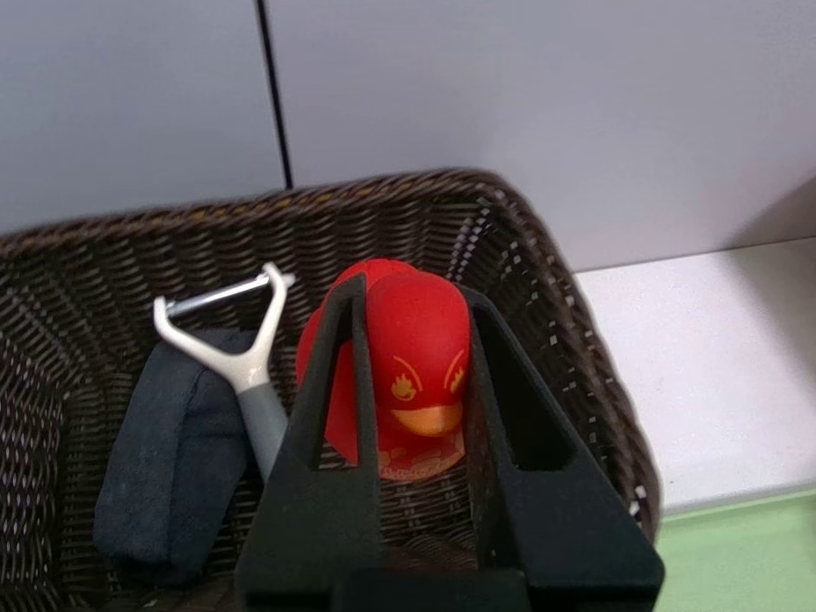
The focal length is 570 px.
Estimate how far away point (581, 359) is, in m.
0.23
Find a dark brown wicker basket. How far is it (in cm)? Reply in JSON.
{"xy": [17, 344], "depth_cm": 29.0}
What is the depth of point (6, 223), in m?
0.27
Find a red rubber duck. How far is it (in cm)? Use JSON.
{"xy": [419, 331], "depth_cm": 9.7}
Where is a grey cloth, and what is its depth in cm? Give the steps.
Position in the image: (181, 447)
Edge pixels: (133, 579), (211, 371)
Span in pixels = sqrt((211 - 133)^2 + (579 - 371)^2) = 222 px
Actual span ≈ 9.8 cm
Depth = focal length * actual span / span in pixels = 570 * 9.8 / 222 = 25.2 cm
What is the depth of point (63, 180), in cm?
25.8
